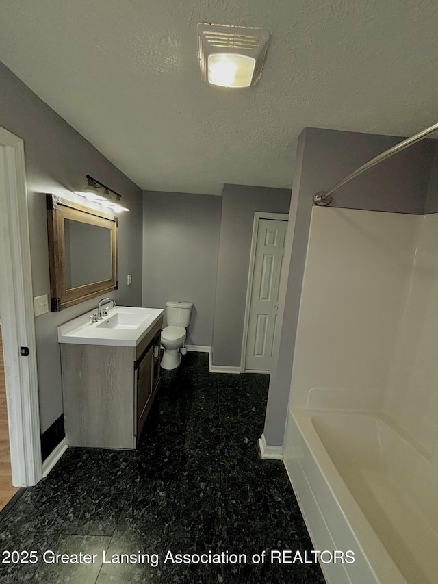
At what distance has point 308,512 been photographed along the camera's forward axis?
129cm

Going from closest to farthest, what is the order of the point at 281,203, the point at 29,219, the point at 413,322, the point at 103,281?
the point at 29,219
the point at 413,322
the point at 103,281
the point at 281,203

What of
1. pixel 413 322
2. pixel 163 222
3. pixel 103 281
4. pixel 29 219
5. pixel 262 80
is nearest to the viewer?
pixel 262 80

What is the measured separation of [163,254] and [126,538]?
9.34 feet

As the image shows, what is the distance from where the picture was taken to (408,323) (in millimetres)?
1571

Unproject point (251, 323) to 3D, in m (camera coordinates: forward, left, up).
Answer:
(2.95, -0.42, -0.41)

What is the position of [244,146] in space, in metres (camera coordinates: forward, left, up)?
(1.67, -0.19, 1.08)

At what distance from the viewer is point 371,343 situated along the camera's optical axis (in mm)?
1622

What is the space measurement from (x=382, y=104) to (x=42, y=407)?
8.54 feet

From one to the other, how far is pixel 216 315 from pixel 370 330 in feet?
5.63

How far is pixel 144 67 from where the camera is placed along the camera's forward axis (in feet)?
3.28

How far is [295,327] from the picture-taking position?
1.60m

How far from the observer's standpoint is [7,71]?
1060 mm

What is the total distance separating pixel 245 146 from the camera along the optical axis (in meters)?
1.67

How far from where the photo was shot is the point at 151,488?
1455mm

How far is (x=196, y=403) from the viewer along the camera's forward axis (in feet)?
7.55

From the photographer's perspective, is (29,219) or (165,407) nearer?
(29,219)

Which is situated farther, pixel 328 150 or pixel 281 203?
pixel 281 203

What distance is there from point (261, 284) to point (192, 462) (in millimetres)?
1963

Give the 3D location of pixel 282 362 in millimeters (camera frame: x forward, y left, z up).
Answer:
(1634, -458, -510)

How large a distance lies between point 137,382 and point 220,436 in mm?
854

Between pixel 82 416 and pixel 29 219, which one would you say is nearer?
pixel 29 219

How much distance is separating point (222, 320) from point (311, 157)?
200cm
